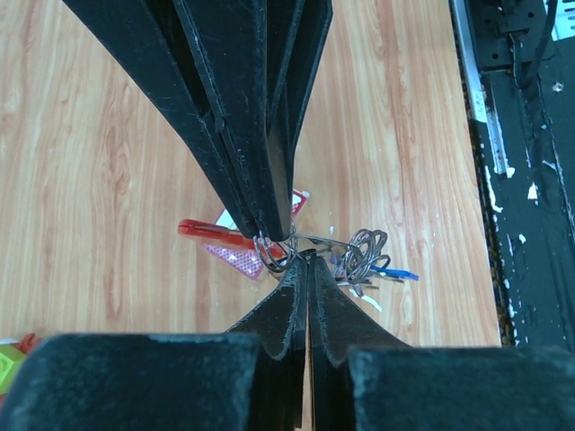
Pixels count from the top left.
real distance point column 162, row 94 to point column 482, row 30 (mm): 395
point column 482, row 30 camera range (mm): 375
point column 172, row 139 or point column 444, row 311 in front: point column 444, row 311
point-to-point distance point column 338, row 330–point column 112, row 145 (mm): 428
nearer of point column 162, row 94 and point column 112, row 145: point column 162, row 94
